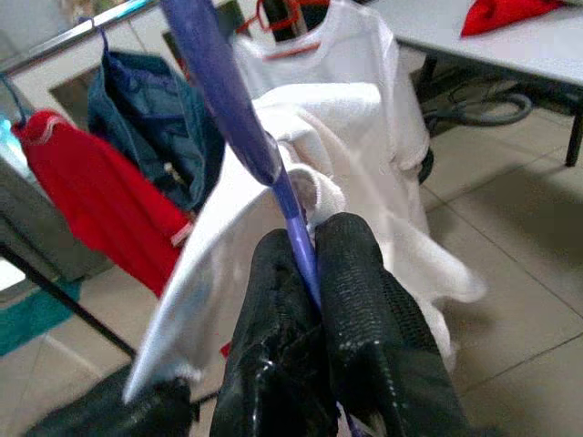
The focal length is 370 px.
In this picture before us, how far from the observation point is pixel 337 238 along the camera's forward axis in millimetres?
77

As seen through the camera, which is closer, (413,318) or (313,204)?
(413,318)

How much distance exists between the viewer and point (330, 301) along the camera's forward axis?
6.3 cm

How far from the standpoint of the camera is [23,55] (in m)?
0.903

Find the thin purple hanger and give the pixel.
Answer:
(229, 101)

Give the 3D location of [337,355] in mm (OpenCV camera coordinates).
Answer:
(7, 22, 56)

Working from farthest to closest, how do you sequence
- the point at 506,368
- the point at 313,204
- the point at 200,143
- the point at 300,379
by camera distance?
the point at 506,368 → the point at 200,143 → the point at 313,204 → the point at 300,379

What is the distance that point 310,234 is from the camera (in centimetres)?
8.8

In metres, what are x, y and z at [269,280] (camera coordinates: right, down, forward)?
(-0.004, 0.013, 0.070)

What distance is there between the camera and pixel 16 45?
89.8 cm

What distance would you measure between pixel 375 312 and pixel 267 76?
0.597 meters

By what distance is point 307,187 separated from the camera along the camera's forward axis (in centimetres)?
9.0

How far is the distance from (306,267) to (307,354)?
18 millimetres

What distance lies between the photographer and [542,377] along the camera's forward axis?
818 millimetres

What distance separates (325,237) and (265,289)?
0.062 feet

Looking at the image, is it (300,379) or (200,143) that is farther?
(200,143)

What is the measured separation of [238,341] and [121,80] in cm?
57.0

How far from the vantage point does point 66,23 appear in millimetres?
892
